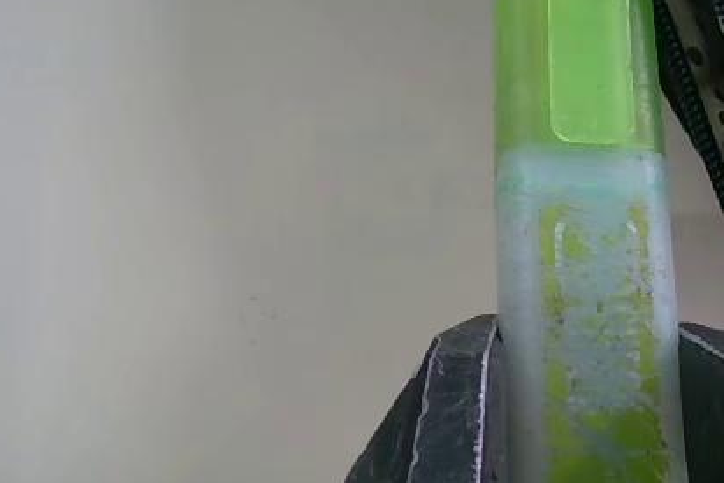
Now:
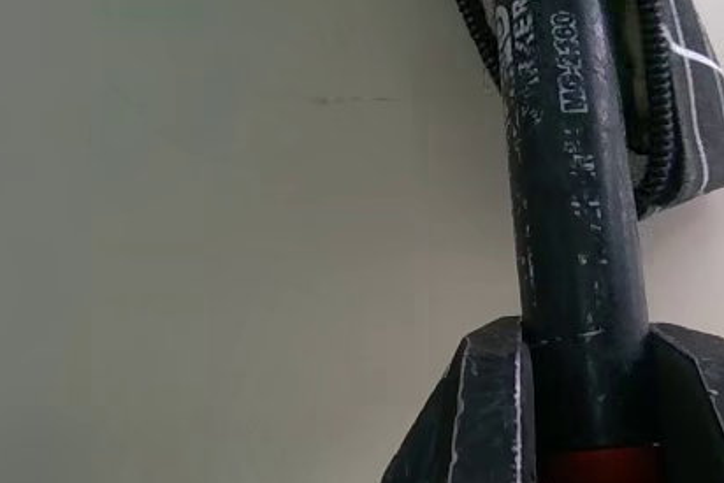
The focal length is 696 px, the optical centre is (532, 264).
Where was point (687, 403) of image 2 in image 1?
on the gripper
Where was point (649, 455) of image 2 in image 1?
on the gripper
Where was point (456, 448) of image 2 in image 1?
on the gripper
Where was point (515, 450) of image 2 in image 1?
on the gripper
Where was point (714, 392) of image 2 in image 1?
on the gripper
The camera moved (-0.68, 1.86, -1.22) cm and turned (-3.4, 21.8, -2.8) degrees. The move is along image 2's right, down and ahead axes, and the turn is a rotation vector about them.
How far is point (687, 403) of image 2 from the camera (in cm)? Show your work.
In image 1: it moves with the camera, so can't triangulate
Depth by eye: about 7.8 cm
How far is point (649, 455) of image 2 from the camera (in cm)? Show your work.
In image 1: it moves with the camera, so can't triangulate
Depth by eye: about 8.6 cm
